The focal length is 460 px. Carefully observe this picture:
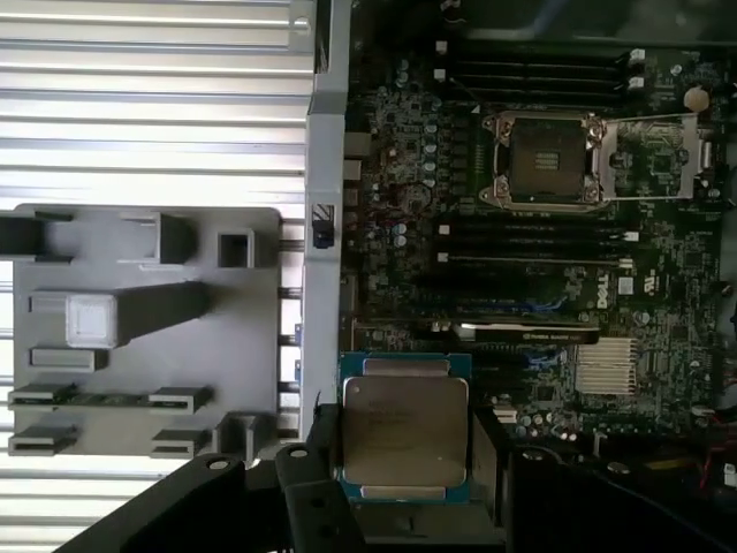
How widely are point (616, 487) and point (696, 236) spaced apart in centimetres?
34.3

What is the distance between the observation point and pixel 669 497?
0.300 ft

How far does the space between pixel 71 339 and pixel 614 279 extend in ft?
1.22

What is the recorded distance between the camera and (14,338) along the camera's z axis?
14.65 inches

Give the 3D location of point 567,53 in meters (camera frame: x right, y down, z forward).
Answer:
(0.153, -0.177, 0.350)

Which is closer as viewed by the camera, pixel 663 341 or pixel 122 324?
pixel 122 324

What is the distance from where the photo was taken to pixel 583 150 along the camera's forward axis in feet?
1.15

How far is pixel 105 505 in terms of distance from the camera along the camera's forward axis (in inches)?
15.34

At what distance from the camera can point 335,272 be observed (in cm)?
20.5

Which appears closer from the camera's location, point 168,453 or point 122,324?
point 122,324

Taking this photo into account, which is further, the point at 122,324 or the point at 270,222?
the point at 270,222

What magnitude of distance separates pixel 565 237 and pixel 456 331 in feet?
0.43

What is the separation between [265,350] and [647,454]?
31.4 cm

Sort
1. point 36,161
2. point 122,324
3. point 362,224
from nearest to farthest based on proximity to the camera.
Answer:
1. point 122,324
2. point 362,224
3. point 36,161

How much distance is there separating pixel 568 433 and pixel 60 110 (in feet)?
1.61

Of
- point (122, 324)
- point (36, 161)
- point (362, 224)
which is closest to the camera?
point (122, 324)

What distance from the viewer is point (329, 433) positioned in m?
0.13

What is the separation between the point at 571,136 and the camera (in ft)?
1.15

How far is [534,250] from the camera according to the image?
355 mm

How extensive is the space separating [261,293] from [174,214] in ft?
0.32

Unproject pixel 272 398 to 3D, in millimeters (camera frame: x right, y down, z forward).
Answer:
(-81, 96, 377)

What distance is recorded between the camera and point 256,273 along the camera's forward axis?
37.2 centimetres

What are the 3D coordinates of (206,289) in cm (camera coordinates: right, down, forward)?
(-13.3, 0.6, 37.2)
